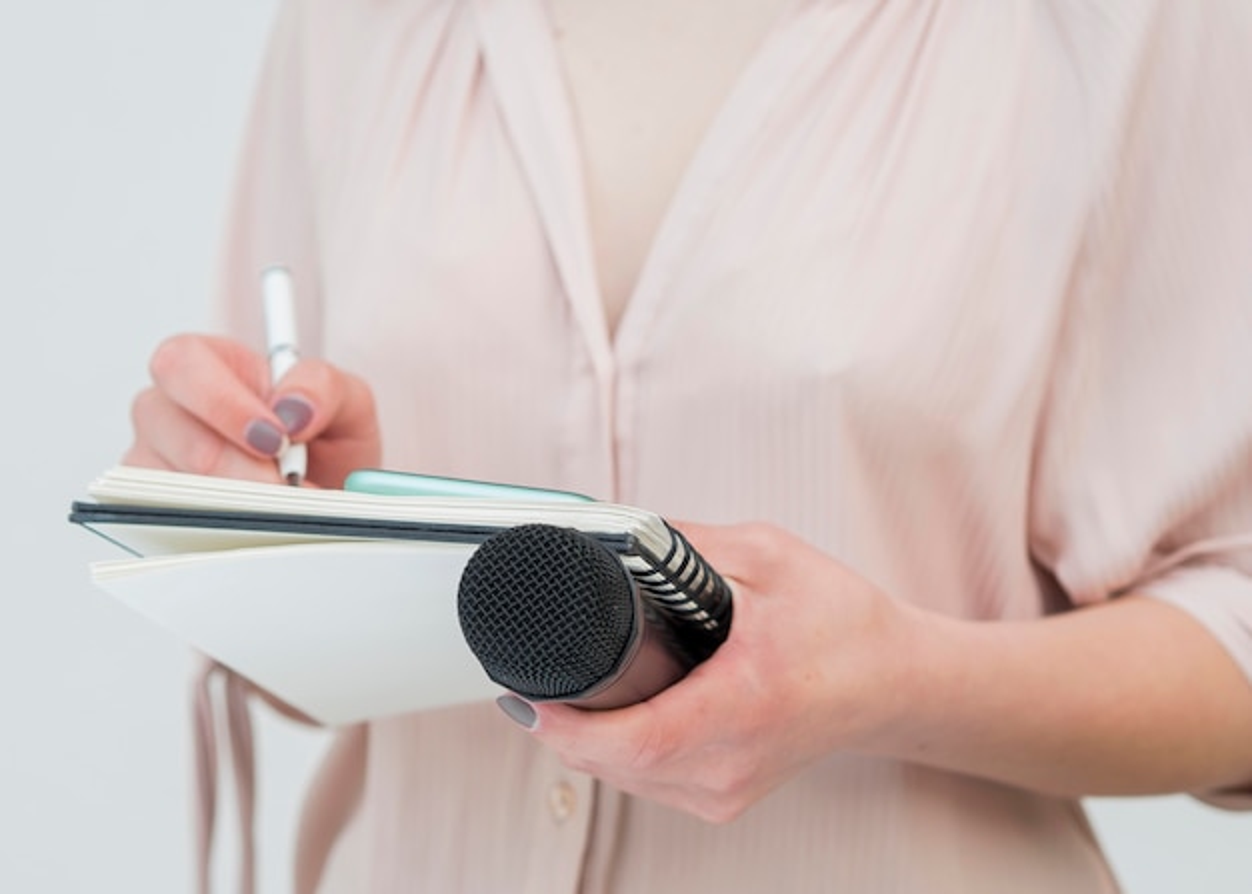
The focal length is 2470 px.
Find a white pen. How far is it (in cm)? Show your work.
Position in the image: (283, 355)
Edge pixels: (275, 267), (295, 483)
Span in the image = sqrt((295 - 275)**2 + (483 - 267)**2) = 217 px
Real span ~ 7.9 cm
Distance from the camera = focal length * real span / span in the image = 2470 * 7.9 / 217 = 89.9 cm
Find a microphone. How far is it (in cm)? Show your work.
Position in the image: (579, 621)
Edge pixels: (459, 591), (711, 653)
Span in the image = sqrt((711 - 459)**2 + (653 - 591)**2) = 260 px
Real span ~ 6.6 cm
Distance from the camera = focal length * real span / span in the image = 2470 * 6.6 / 260 = 62.7 cm
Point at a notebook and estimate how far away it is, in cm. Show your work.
Position in the image: (347, 581)
Edge pixels: (95, 569), (725, 599)
Span in the image = sqrt((725 - 95)**2 + (599 - 569)**2) = 631 px
Real span ~ 18.2 cm
Distance from the camera = focal length * real span / span in the image = 2470 * 18.2 / 631 = 71.2 cm
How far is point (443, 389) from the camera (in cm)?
94.1
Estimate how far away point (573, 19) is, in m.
1.004
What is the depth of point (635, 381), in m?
0.913
